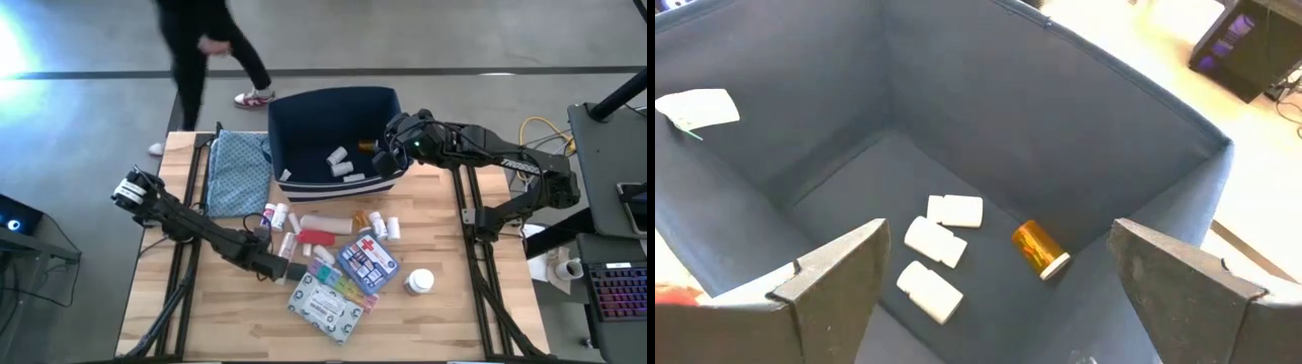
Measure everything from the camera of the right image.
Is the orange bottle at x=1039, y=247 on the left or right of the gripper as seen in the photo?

Right

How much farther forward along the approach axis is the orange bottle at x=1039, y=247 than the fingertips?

10.4 inches

